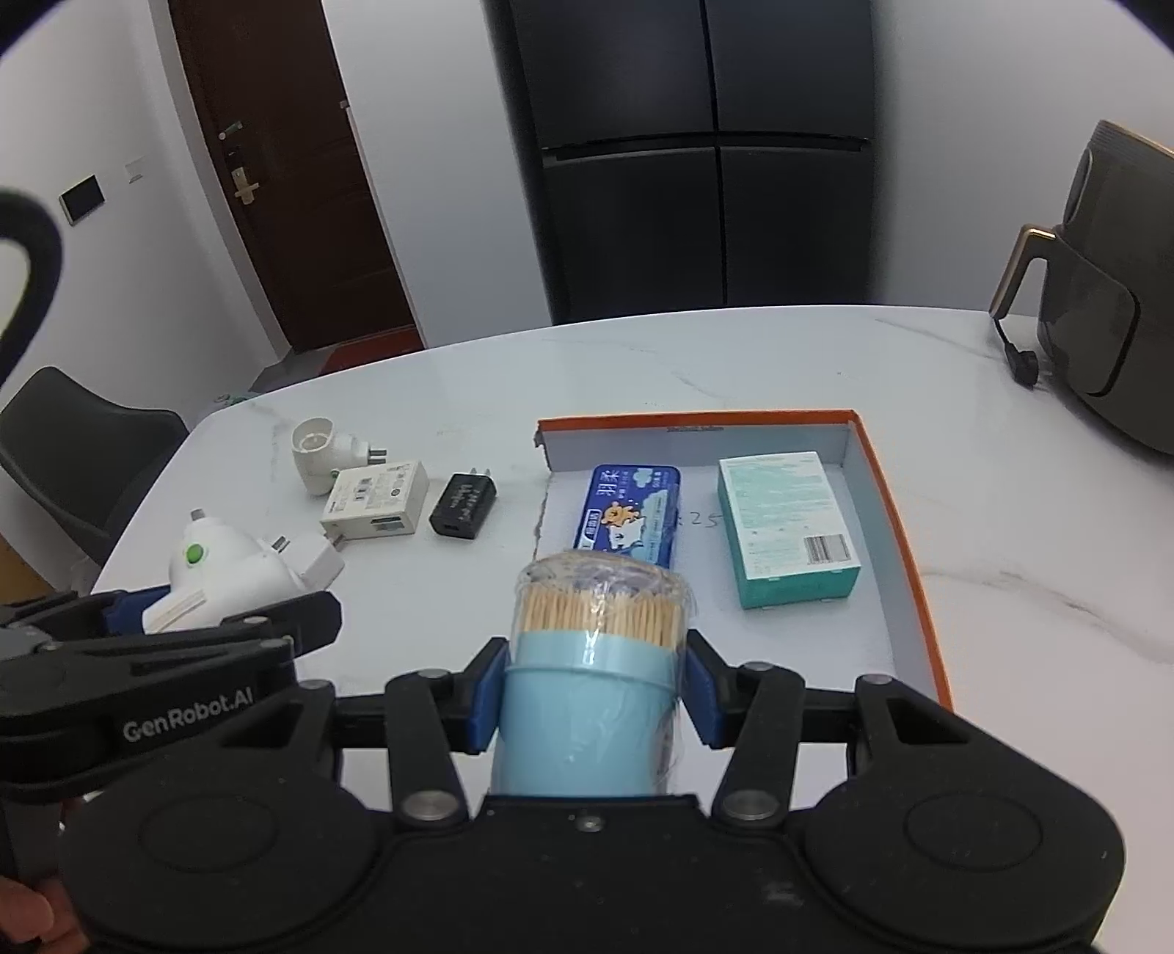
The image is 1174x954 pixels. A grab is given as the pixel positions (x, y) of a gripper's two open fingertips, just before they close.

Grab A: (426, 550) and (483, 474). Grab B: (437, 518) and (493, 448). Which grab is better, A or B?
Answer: A

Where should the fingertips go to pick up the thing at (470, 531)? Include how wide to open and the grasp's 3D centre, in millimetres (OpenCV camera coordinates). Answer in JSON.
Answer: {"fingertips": [[425, 539], [508, 487]], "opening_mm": 74, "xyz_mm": [-91, -4, 398]}

